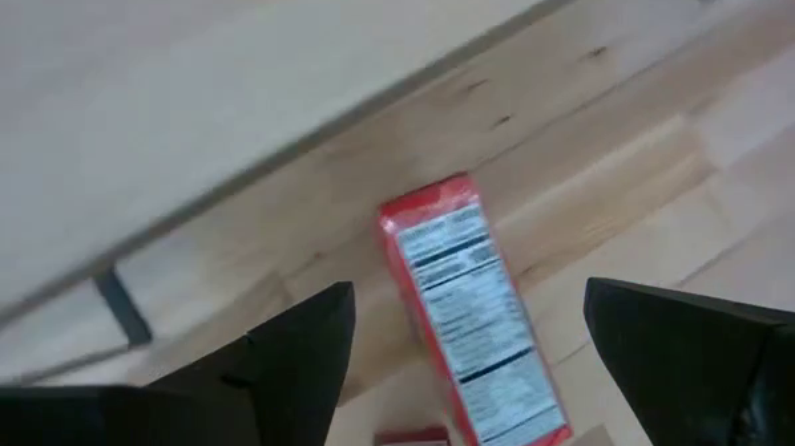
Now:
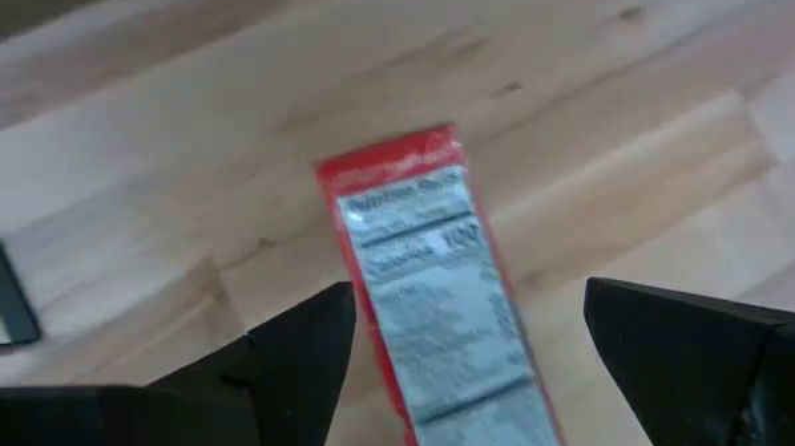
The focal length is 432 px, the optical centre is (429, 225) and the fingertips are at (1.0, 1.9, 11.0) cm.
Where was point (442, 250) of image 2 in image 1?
[469, 264]
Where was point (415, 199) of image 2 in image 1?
[448, 230]
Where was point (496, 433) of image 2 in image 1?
[511, 385]
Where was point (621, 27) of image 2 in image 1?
[590, 64]
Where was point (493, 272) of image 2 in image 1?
[505, 276]
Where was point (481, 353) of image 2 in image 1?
[499, 333]
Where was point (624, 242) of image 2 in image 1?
[596, 239]
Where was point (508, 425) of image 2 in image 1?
[519, 379]
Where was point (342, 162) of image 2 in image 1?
[395, 206]
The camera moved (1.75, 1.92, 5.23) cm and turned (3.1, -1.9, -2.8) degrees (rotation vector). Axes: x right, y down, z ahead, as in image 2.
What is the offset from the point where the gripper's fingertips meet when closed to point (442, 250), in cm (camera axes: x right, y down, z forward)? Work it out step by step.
In image 1: (469, 264)
Lens distortion: small
Without the rotation = (469, 264) rotated by (-3.1, 1.9, 2.8) degrees = (481, 290)
Disparity in y = 290 - 250 = 40 px
Pixels from centre = 290 - 225 = 65 px
Depth = (focal length * move down - pixels from centre * move ahead) / disparity = (432 * 1.92 - 65 * 5.23) / 40 = (829.44 - 339.95) / 40 = 489.49 / 40 = 12.2 cm
Right of the camera = (x - centre x) * depth / focal length = (442 - 429) * 12.2 / 432 = 0.4 cm
Down from the camera = (y - centre y) * depth / focal length = (250 - 225) * 12.2 / 432 = 0.7 cm
From the fingertips = (right, down, depth) - fingertips = (0.4, 0.7, 12.2) - (1.0, 1.9, 11.0) = (-0.6, -1.2, 1.2) cm
Would the fingertips close on that exact spot? no
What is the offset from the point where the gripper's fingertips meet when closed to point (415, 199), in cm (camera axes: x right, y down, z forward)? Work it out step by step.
In image 1: (448, 230)
Lens distortion: small
Without the rotation = (448, 230) rotated by (-3.1, 1.9, 2.8) degrees = (462, 255)
Disparity in y = 255 - 199 = 56 px
Pixels from centre = 255 - 225 = 30 px
Depth = (focal length * move down - pixels from centre * move ahead) / disparity = (432 * 1.92 - 30 * 5.23) / 56 = (829.44 - 156.9) / 56 = 672.54 / 56 = 12.0 cm
Right of the camera = (x - centre x) * depth / focal length = (415 - 429) * 12.0 / 432 = -0.4 cm
Down from the camera = (y - centre y) * depth / focal length = (199 - 225) * 12.0 / 432 = -0.7 cm
From the fingertips = (right, down, depth) - fingertips = (-0.4, -0.7, 12.0) - (1.0, 1.9, 11.0) = (-1.4, -2.6, 1.0) cm
Would the fingertips close on that exact spot? no
